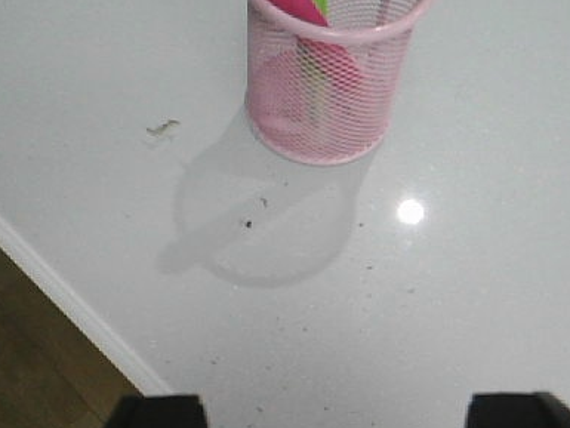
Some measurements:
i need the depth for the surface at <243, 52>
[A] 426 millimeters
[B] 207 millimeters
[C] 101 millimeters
[A]
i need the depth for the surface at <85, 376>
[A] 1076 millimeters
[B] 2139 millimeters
[A]
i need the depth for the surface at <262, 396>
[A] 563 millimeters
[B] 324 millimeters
[B]
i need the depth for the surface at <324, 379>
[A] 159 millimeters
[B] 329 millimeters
[B]
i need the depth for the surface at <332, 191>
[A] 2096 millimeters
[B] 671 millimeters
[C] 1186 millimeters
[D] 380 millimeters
[D]
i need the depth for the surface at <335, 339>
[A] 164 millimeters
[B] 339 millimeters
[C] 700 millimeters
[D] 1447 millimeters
[B]
